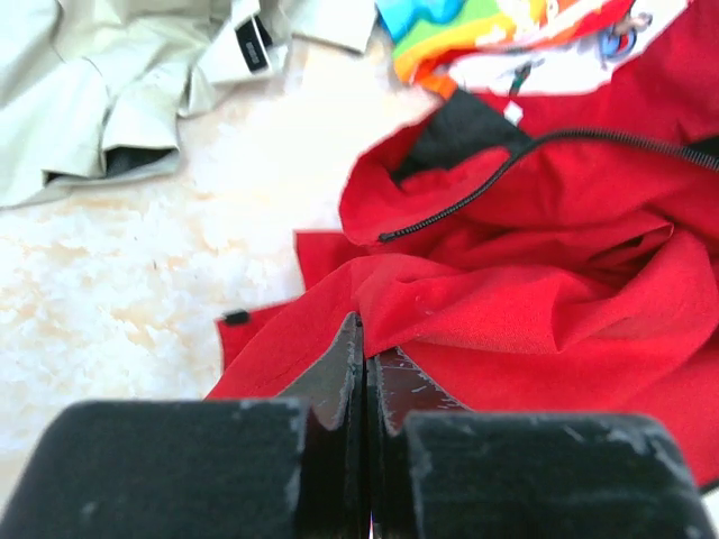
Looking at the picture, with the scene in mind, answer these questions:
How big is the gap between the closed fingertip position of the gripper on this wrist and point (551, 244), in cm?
12.0

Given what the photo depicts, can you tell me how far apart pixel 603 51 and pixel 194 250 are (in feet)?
1.635

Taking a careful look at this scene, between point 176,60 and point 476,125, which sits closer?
point 476,125

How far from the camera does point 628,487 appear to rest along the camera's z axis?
0.030 metres

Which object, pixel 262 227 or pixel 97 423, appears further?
pixel 262 227

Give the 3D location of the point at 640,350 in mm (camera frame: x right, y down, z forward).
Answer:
(118, 35, 186)

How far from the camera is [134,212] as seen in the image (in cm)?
41.2

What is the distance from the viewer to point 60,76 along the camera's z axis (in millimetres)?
396

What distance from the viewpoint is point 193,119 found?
1.502ft

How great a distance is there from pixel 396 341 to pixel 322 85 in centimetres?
44.3

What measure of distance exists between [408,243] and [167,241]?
26.7 cm

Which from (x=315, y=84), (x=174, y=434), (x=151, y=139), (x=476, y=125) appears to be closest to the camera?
(x=174, y=434)

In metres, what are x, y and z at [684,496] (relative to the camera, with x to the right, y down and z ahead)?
(0.022, 0.016, 0.030)

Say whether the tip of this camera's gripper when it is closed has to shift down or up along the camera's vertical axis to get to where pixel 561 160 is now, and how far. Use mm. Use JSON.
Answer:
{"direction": "up", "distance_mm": 74}

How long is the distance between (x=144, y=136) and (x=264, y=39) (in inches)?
6.50

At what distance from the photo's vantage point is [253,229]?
421 mm

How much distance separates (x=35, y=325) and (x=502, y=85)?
516mm

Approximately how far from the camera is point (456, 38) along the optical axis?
1.466 feet

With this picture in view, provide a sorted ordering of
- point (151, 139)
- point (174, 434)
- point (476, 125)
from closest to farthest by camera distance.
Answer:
1. point (174, 434)
2. point (476, 125)
3. point (151, 139)

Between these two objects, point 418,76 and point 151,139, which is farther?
point 418,76

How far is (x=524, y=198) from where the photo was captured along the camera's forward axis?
22.7cm

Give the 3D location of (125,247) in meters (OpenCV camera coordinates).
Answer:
(-0.220, -0.021, 0.400)

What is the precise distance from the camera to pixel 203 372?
0.369m

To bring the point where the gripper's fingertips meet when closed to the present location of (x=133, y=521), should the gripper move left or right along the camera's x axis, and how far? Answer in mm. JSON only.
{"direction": "left", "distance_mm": 17}

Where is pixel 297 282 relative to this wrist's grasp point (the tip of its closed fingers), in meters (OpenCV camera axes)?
(-0.064, -0.008, 0.258)

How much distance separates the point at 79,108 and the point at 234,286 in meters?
0.214

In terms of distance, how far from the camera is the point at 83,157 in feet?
1.268
